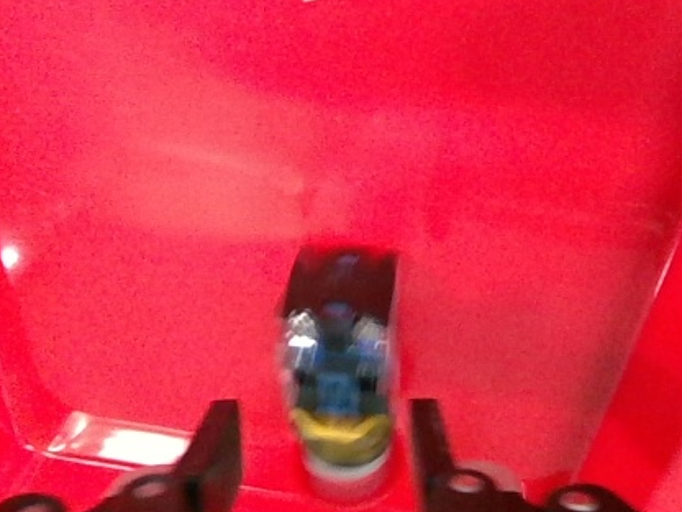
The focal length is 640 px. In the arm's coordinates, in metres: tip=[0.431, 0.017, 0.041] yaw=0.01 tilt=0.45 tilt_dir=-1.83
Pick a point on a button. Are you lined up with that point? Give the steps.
Button: pixel (343, 363)
Going straight down, the gripper lands at: (329, 443)
Offset right in the picture ≈ 0.005 m
Offset up in the picture ≈ 0.028 m
Picture right, in the arm's axes = (cos(yaw), sin(yaw)) = (cos(0.01), sin(0.01)) = (1.000, 0.010)
Picture up, in the arm's axes = (-sin(yaw), cos(yaw)) = (-0.010, 1.000)
Move = offset right * picture right + offset up * picture up = 0.005 * (1.000, 0.010) + 0.028 * (-0.010, 1.000) = (0.005, 0.028) m
Goal = tip + move = (0.431, 0.017) + (0.005, 0.028) = (0.436, 0.045) m
Distance to move = sqrt(0.005^2 + 0.028^2) = 0.028 m
Lined up (within 0.02 m)? 0.028 >= 0.02, so no
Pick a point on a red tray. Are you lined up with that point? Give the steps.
Red tray: pixel (330, 66)
Going straight down, the gripper lands at: (329, 443)
Offset right in the picture ≈ -0.001 m
Offset up in the picture ≈ 0.091 m
Picture right, in the arm's axes = (cos(yaw), sin(yaw)) = (cos(0.01), sin(0.01)) = (1.000, 0.010)
Picture up, in the arm's axes = (-sin(yaw), cos(yaw)) = (-0.010, 1.000)
Move = offset right * picture right + offset up * picture up = -0.001 * (1.000, 0.010) + 0.091 * (-0.010, 1.000) = (-0.002, 0.091) m
Goal = tip + move = (0.431, 0.017) + (-0.002, 0.091) = (0.429, 0.108) m
Distance to move = sqrt((-0.002)^2 + 0.091^2) = 0.091 m
Lined up (within 0.02 m)? 0.091 >= 0.02, so no
